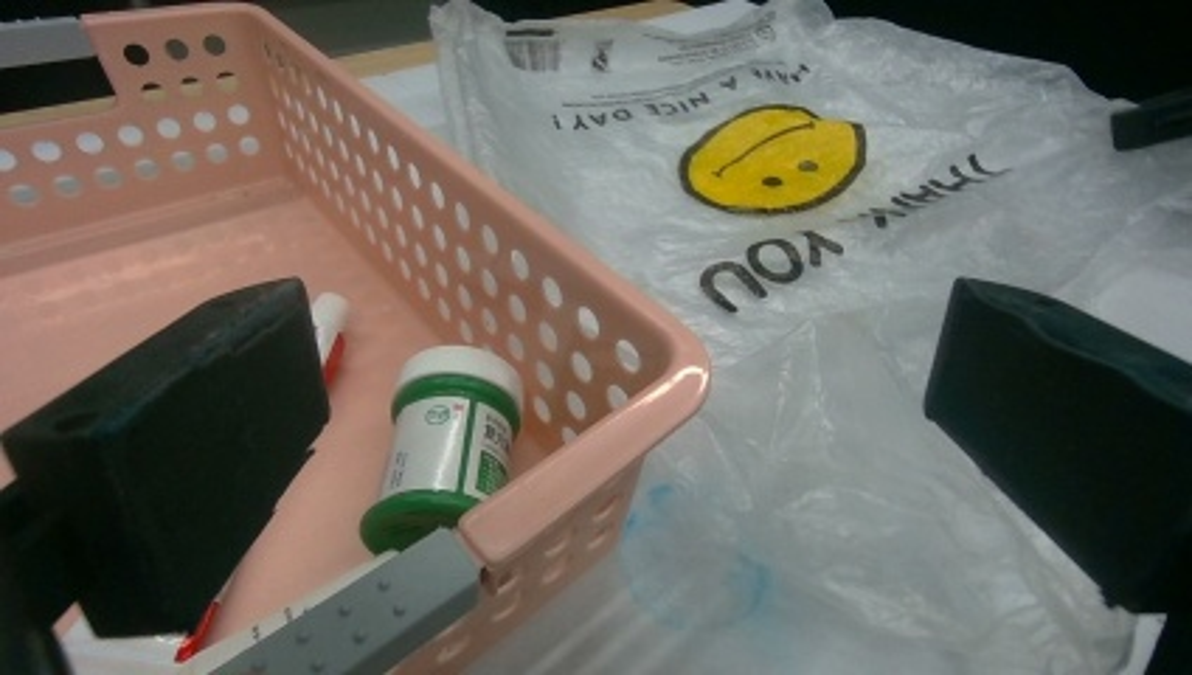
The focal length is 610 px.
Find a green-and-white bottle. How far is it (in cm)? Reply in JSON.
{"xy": [442, 434], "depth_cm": 16.6}
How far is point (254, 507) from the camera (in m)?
0.07
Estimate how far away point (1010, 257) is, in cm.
31.8
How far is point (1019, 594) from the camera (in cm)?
18.5
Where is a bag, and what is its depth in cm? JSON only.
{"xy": [844, 282], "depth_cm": 29.3}
